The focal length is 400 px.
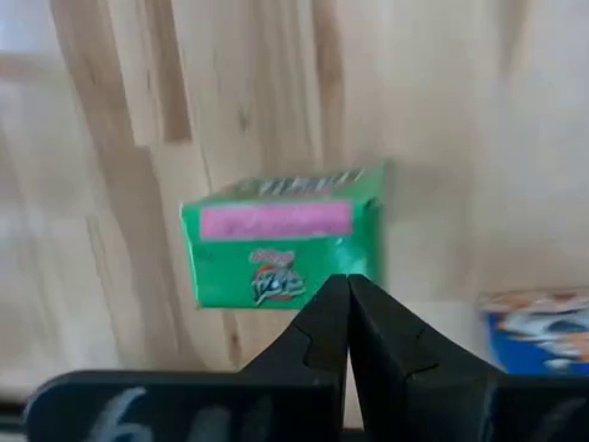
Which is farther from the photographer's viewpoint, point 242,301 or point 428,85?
point 428,85

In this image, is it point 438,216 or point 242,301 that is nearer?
point 242,301

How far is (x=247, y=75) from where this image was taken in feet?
0.835

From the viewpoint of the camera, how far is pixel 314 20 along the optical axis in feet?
0.776

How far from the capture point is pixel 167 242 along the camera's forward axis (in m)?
0.299

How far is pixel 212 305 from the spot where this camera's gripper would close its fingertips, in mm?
68

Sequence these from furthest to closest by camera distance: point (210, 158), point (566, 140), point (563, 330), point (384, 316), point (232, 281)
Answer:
point (210, 158) → point (566, 140) → point (563, 330) → point (232, 281) → point (384, 316)

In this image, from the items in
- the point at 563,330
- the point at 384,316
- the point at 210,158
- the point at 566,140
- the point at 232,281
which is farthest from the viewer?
the point at 210,158

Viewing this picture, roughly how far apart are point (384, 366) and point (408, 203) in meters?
0.193

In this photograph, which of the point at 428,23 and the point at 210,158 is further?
the point at 210,158

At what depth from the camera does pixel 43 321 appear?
349 millimetres

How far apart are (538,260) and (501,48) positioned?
5.04 inches

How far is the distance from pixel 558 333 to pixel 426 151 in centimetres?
12.2

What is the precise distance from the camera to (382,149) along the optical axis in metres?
0.245

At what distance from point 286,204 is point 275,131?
130 mm

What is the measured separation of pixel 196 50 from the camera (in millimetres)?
258

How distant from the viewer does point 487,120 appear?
226mm

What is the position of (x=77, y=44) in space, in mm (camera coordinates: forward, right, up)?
(278, -148, 120)

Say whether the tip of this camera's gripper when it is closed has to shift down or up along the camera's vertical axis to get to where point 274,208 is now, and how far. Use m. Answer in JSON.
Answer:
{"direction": "up", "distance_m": 0.025}

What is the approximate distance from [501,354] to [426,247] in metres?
0.083

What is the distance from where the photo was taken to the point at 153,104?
27.5 centimetres

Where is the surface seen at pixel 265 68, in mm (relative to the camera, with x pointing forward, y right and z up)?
(251, -18, 96)

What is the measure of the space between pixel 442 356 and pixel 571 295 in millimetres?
222

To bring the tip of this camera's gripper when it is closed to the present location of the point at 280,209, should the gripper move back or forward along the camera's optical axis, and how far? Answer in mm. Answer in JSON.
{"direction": "forward", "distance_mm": 30}

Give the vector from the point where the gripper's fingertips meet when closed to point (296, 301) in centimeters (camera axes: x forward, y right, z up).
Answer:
(3.7, -1.5, -0.9)

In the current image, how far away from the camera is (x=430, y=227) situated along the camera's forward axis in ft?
0.817

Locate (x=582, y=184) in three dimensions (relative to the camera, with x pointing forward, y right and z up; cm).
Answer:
(22.2, 16.8, 2.1)
